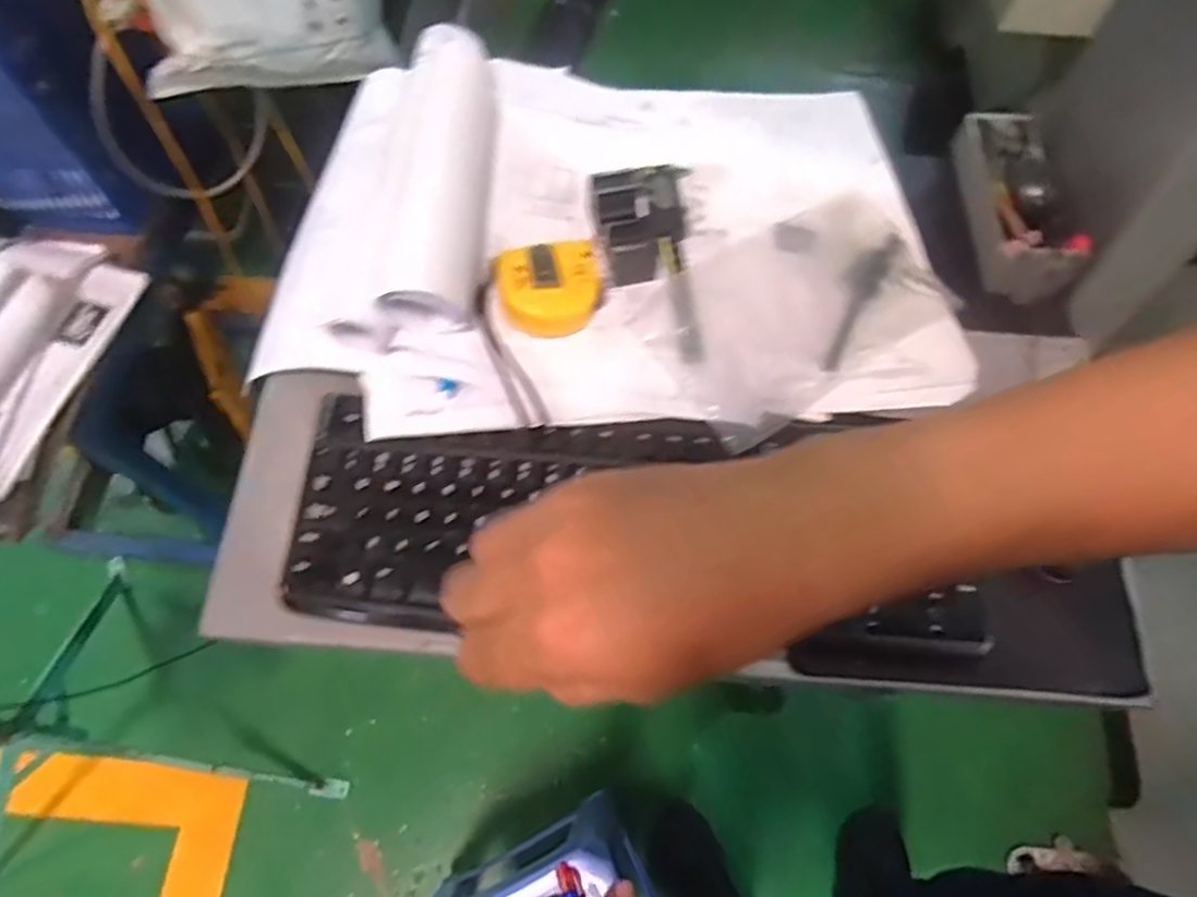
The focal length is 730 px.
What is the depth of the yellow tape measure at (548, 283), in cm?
50.6
